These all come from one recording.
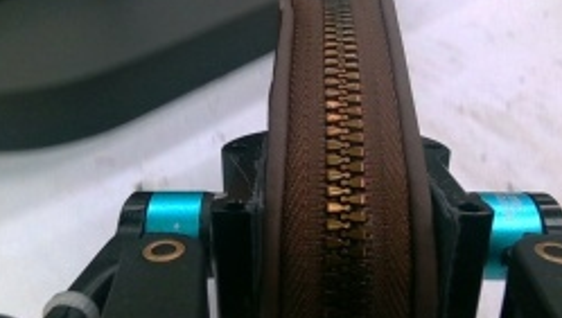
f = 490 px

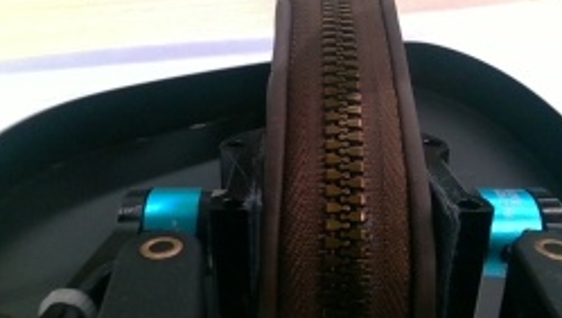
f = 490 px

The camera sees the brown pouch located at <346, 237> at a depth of 80 mm.
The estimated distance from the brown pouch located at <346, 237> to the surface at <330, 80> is 32 mm.
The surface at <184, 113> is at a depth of 195 mm.
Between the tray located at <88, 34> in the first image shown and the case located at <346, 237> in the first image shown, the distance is 223 mm.
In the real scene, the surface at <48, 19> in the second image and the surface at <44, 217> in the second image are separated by 129 mm, point to point.
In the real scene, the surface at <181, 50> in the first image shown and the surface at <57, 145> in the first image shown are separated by 64 mm, point to point.
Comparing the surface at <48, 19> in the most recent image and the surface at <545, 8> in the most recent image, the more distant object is the surface at <545, 8> in the most recent image.
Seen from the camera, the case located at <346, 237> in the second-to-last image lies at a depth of 77 mm.
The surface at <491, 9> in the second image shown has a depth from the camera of 417 mm.
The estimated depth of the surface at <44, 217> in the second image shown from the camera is 160 mm.
